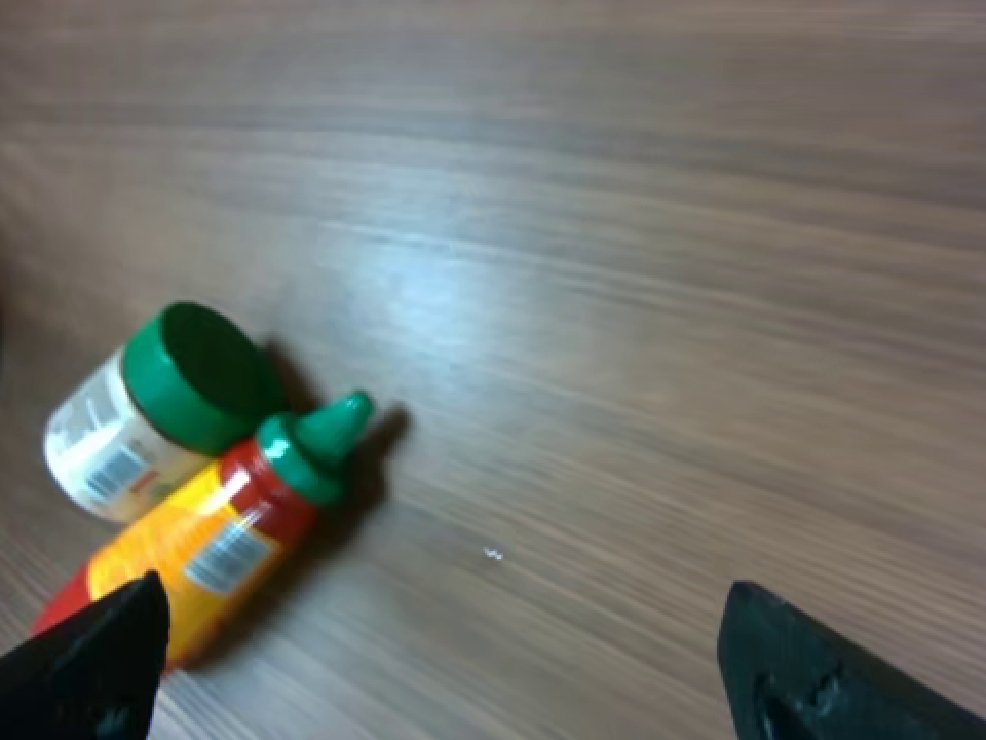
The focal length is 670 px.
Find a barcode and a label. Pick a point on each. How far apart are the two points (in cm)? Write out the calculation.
Barcode: at (237, 551), depth ≈ 25.8 cm
Label: at (118, 465), depth ≈ 26.9 cm
Difference across the image ≈ 6.1 cm
Depth difference = 26.9 − 25.8 = 1.1 cm
Total distance = √(difference across the image² + depth difference²) = √(6.1² + 1.1²) = 6.2 cm
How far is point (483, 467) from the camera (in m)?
0.259
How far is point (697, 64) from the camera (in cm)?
24.5
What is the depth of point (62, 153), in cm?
42.8
